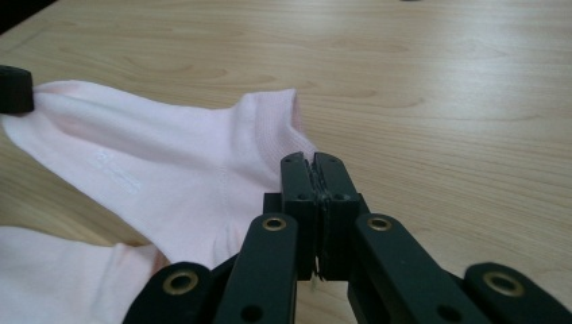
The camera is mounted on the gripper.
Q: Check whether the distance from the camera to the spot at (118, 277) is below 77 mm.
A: no
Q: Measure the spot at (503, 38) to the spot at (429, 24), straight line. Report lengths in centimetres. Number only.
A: 5.5
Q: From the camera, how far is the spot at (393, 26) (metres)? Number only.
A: 0.254
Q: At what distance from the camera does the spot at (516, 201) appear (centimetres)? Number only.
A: 14.6
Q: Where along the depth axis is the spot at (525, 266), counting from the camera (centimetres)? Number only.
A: 12.9
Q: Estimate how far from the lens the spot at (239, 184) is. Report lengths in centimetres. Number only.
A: 16.2
